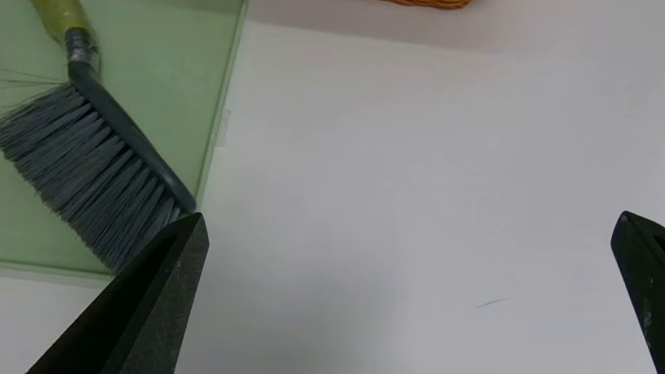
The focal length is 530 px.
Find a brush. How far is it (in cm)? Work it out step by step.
Pixel: (77, 148)
Opposite edges: (1, 151), (106, 89)
Size in pixels = √((106 − 1)² + (151 − 89)²) = 122 px
True size ≈ 7.1 cm
Distance = focal length × true size ÷ size in pixels = 530 × 7.1 ÷ 122 = 30.8 cm
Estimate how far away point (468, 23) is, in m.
0.437
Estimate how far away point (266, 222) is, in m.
0.358
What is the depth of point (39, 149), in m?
0.309
